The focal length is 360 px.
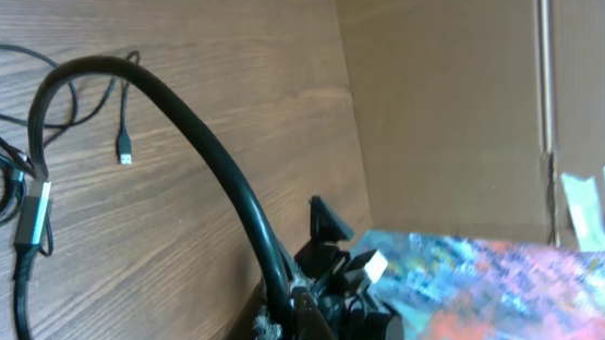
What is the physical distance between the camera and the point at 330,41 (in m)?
0.92

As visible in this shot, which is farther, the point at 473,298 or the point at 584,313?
the point at 473,298

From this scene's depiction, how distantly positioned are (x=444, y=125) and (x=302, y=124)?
0.36m

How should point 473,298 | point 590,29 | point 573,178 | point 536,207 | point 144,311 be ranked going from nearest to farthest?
point 144,311 < point 590,29 < point 573,178 < point 536,207 < point 473,298

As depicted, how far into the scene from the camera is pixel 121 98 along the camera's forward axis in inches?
18.32

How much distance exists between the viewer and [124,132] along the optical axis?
0.47m

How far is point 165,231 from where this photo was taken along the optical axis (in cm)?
51.1

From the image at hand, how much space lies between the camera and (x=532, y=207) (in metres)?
0.84

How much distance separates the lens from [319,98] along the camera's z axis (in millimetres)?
867

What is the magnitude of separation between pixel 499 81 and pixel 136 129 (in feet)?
2.46

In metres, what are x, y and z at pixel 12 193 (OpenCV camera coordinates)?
(-0.311, 0.025, 0.362)

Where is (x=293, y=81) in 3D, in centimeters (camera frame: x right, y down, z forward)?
(-2.0, -19.5, 78.2)

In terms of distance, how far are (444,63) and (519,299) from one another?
25.11 inches

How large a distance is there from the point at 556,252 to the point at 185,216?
849 millimetres

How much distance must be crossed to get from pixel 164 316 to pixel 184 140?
0.871 ft

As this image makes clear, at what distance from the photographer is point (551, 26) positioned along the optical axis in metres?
0.72

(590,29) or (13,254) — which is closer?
(13,254)

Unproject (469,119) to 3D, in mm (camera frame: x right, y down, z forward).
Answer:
(394, -120, 855)

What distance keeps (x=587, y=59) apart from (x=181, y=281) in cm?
84.8

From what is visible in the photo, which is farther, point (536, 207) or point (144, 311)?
point (536, 207)

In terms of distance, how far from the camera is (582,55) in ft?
2.33

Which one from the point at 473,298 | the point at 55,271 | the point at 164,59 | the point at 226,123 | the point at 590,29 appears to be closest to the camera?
the point at 55,271

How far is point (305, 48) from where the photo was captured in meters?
0.82
